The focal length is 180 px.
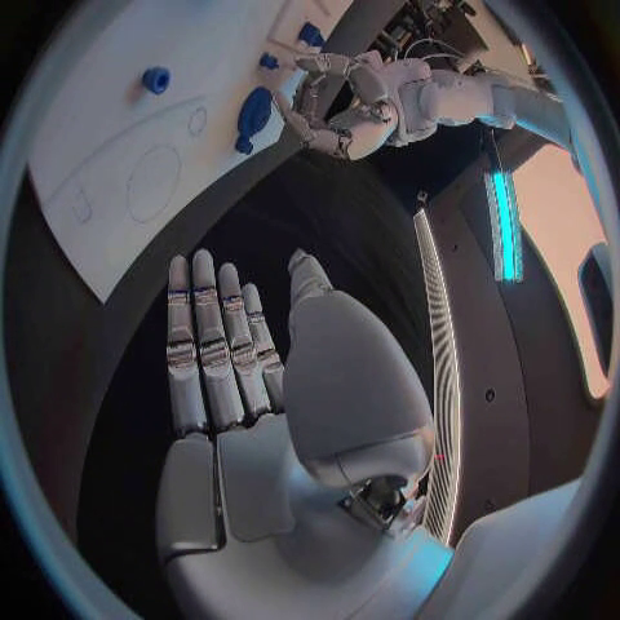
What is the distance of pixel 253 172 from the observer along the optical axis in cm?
34.2

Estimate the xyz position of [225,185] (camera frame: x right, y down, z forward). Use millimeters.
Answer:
(-143, -178, 260)

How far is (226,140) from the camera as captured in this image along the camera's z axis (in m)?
0.169

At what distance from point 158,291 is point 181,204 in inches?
4.89

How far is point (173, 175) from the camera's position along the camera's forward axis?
12.4cm

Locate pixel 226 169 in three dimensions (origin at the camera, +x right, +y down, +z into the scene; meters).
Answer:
(-0.121, -0.173, 0.218)

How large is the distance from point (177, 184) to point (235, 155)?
11.7 centimetres

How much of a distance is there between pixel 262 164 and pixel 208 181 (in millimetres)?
223

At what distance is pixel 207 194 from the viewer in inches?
8.79

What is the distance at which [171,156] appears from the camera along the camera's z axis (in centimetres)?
10.7

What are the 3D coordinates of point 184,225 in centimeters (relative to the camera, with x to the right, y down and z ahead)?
(-17.9, -10.0, 20.7)

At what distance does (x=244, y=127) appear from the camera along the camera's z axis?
16.9 centimetres

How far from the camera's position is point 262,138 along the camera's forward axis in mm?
255

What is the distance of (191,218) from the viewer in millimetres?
219

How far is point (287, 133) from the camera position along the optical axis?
35.8 cm
